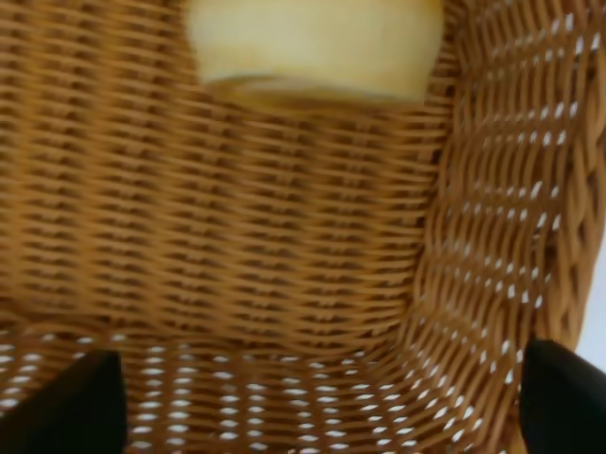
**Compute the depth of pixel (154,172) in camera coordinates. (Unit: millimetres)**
approx. 211 mm

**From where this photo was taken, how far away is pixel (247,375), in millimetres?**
approx. 212 mm

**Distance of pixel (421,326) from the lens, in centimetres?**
approx. 22.3 cm

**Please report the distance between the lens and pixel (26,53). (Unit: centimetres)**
approx. 19.9 cm

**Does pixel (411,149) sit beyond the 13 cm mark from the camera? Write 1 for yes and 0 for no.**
1

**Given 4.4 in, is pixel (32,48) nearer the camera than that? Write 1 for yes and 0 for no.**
0

